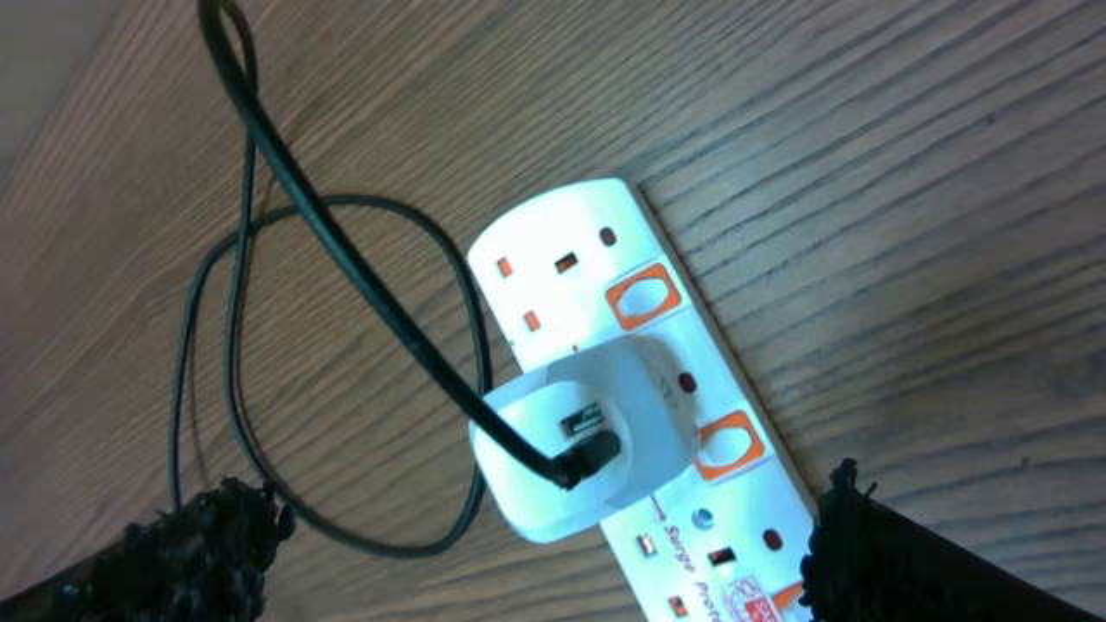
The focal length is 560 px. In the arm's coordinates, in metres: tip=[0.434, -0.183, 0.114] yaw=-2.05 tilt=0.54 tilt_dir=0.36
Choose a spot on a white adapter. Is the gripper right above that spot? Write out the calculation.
White adapter: pixel (605, 389)
Where the gripper would land: (643, 421)
Offset right in the image ≈ -0.012 m
Offset up in the image ≈ 0.007 m
Image right, in the arm's axes = (cos(yaw), sin(yaw)) = (cos(-2.05), sin(-2.05)) = (-0.461, -0.887)
Image up, in the arm's axes = (-sin(yaw), cos(yaw)) = (0.887, -0.461)
Move = offset right * image right + offset up * image up = -0.012 * (-0.461, -0.887) + 0.007 * (0.887, -0.461) = (0.012, 0.007) m
Goal = tip + move = (0.434, -0.183) + (0.012, 0.007) = (0.446, -0.176) m
Length of the move = sqrt(0.012^2 + 0.007^2) = 0.014 m
Lined up (within 0.02 m)? 0.014 < 0.02, so yes
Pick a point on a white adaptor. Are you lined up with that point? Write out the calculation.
White adaptor: pixel (700, 512)
Where the gripper would land: (643, 421)
Offset right in the image ≈ 0.011 m
Offset up in the image ≈ -0.038 m
Image right, in the arm's axes = (cos(yaw), sin(yaw)) = (cos(-2.05), sin(-2.05)) = (-0.461, -0.887)
Image up, in the arm's axes = (-sin(yaw), cos(yaw)) = (0.887, -0.461)
Move = offset right * image right + offset up * image up = 0.011 * (-0.461, -0.887) + (-0.038) * (0.887, -0.461) = (-0.039, 0.008) m
Goal = tip + move = (0.434, -0.183) + (-0.039, 0.008) = (0.395, -0.175) m
Length of the move = sqrt((-0.039)^2 + 0.008^2) = 0.040 m
Lined up (within 0.02 m)? 0.040 >= 0.02, so no
